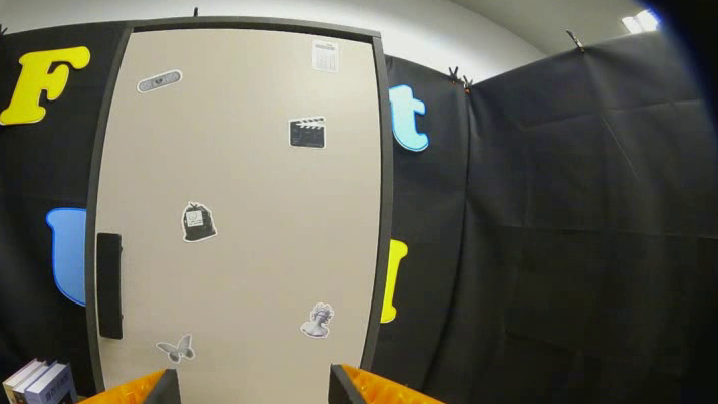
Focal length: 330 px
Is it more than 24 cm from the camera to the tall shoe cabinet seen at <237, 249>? Yes
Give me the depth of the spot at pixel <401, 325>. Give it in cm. 101.9 cm
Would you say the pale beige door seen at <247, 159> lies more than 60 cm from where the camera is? No
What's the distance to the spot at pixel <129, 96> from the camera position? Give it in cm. 31.3 cm
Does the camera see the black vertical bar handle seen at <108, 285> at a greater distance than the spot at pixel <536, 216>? No
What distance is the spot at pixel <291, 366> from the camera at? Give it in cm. 35.3 cm
